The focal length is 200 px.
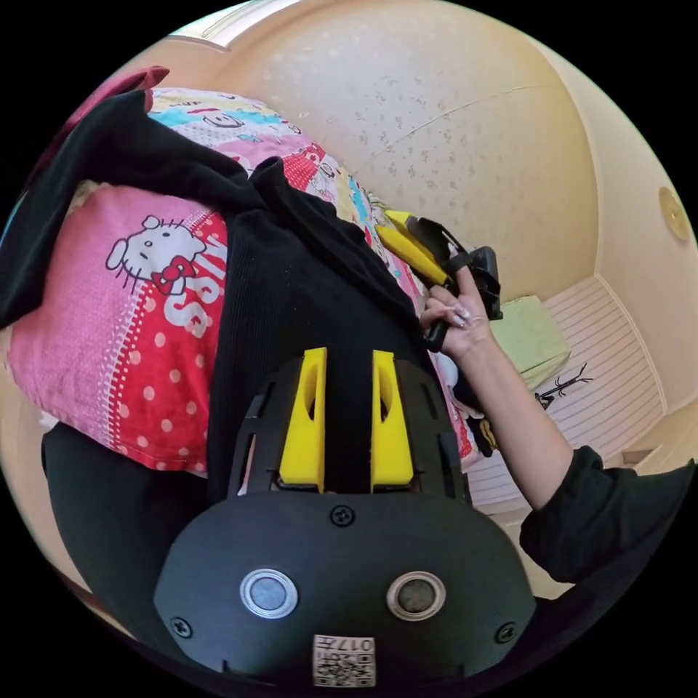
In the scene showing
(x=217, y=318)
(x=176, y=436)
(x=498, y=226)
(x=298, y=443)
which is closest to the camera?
(x=298, y=443)

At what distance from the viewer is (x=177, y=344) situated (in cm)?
10.1

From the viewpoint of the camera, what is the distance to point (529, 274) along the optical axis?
1703mm

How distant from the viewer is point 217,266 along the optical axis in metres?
0.147

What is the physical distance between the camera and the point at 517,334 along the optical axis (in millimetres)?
1824

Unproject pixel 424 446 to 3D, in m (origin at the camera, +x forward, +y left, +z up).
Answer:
(0.071, -0.027, -0.034)

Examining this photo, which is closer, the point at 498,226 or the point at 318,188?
the point at 318,188

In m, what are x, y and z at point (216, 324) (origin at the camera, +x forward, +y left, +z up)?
(0.130, 0.099, 0.023)

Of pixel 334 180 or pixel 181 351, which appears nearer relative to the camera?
pixel 181 351

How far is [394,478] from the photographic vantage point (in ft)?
0.204

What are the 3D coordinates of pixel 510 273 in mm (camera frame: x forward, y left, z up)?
(1734, -1720, 906)

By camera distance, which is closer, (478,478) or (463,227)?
(463,227)

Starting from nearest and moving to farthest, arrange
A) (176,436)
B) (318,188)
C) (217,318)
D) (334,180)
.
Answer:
1. (176,436)
2. (217,318)
3. (318,188)
4. (334,180)

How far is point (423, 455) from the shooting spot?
68 millimetres

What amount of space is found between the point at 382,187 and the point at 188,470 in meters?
1.771

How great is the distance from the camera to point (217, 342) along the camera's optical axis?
12.5 cm

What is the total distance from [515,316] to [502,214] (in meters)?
1.173

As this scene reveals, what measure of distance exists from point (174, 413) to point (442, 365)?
670mm

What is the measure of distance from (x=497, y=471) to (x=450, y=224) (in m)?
2.623

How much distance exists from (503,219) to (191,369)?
224.3 centimetres

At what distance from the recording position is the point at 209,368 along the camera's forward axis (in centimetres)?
11.6

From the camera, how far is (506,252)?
1.552 metres

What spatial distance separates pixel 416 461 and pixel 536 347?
2518mm
